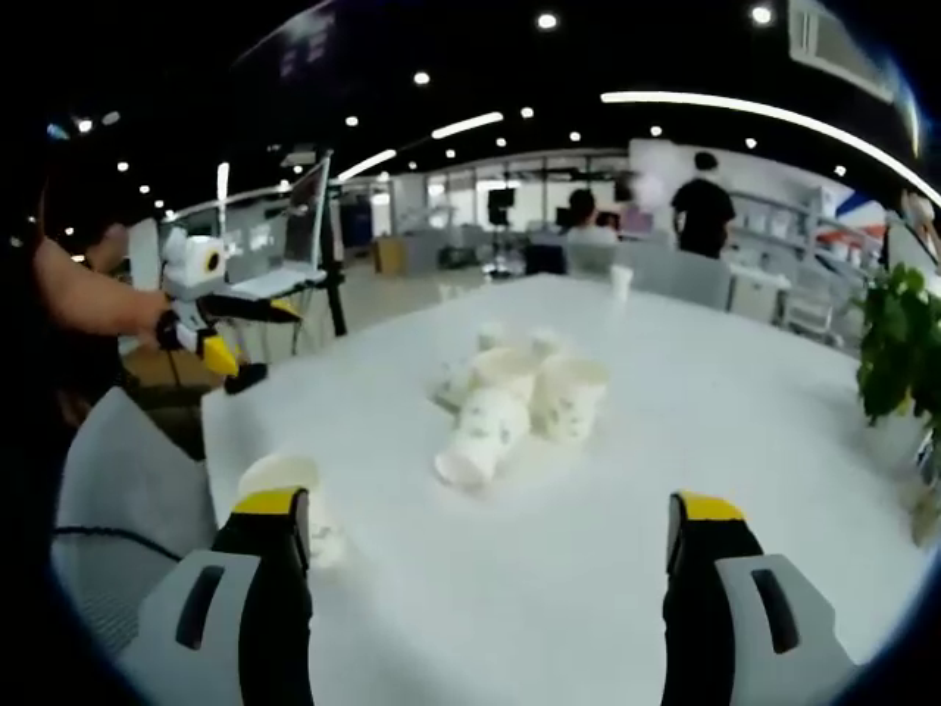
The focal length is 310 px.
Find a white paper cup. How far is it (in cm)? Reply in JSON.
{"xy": [574, 383], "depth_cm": 29.9}
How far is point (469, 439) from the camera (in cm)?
26.4
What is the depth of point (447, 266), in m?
5.246
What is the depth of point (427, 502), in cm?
26.1
